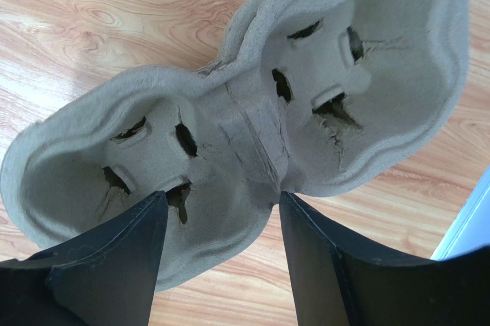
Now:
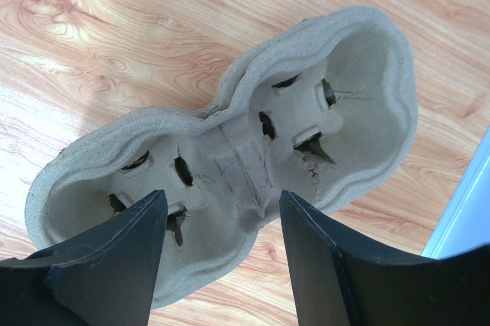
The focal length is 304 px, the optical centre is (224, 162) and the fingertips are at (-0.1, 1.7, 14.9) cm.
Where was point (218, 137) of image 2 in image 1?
[224, 98]
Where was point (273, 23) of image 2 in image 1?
out of view
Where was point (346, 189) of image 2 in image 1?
[376, 158]
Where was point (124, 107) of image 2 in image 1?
[116, 67]
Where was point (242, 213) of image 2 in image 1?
[254, 188]
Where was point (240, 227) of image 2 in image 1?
[252, 204]
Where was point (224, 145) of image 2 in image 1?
[231, 108]
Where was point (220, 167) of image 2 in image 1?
[228, 134]
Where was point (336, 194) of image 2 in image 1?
[364, 164]
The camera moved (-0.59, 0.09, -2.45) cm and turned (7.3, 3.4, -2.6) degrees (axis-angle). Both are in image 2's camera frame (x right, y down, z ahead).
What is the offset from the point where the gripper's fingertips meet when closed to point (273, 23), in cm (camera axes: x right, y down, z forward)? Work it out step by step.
Same point in image 1: out of view, so can't triangulate
Depth ≈ 22.3 cm
Right of the camera = (x - centre x) × depth / focal length = (273 - 224) × 22.3 / 304 = 3.6 cm
Down from the camera = (y - centre y) × depth / focal length = (23 - 162) × 22.3 / 304 = -10.2 cm
Offset = (right, down, depth) - fingertips = (3.6, -10.2, 22.3) - (-0.1, 1.7, 14.9) = (3.7, -11.9, 7.4) cm
Would the fingertips close on that exact spot? no
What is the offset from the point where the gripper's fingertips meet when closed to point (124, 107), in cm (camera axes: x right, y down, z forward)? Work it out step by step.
Same point in image 1: (116, 67)
Lens distortion: small
Corrected for the turn = (116, 67) rotated by (-7.3, -3.4, 2.6) degrees = (103, 101)
Shift in x = 103 - 124 = -21 px
Pixels from centre = 103 - 224 = -121 px
Depth = (focal length × move right - pixels from centre × move ahead) / shift = (304 × (-0.59) - (-121) × (-2.45)) / (-21) = (-179.36 - 296.45) / (-21) = -475.81 / (-21) = 22.7 cm
Right of the camera = (x - centre x) × depth / focal length = (124 - 224) × 22.7 / 304 = -7.5 cm
Down from the camera = (y - centre y) × depth / focal length = (107 - 162) × 22.7 / 304 = -4.1 cm
Offset = (right, down, depth) - fingertips = (-7.5, -4.1, 22.7) - (-0.1, 1.7, 14.9) = (-7.4, -5.8, 7.8) cm
Would the fingertips close on that exact spot? no
